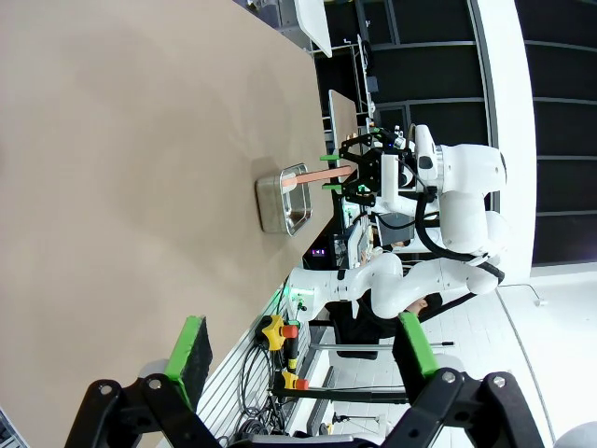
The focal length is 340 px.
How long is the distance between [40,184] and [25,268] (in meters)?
0.07

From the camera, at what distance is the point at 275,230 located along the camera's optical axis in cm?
62.9

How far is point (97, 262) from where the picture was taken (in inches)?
10.94

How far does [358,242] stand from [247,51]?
6.750 ft

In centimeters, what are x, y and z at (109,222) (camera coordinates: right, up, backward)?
(-18.3, 0.7, -29.5)

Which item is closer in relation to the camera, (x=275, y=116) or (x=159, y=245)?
(x=159, y=245)

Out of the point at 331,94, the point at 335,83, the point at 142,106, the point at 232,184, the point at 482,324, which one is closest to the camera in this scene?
the point at 142,106

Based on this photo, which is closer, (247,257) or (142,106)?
(142,106)

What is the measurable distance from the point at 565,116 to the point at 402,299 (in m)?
4.34

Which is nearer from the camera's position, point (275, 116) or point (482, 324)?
point (275, 116)

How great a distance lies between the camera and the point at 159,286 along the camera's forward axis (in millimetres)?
362

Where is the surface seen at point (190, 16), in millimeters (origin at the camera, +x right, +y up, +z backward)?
(-159, 318, -418)

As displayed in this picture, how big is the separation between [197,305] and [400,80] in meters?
4.60

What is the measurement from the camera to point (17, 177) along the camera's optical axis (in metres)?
0.20

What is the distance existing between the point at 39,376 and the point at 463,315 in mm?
4035

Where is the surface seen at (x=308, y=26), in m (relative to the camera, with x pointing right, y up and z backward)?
(0.041, 0.769, -1.127)

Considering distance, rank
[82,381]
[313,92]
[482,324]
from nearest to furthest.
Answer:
[82,381] < [313,92] < [482,324]

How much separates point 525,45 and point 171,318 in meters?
4.96

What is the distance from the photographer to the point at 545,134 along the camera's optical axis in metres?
3.50

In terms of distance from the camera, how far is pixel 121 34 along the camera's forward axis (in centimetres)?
29.6

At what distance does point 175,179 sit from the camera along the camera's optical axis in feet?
1.31

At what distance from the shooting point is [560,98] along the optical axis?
129.06 inches

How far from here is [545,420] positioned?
1781 millimetres
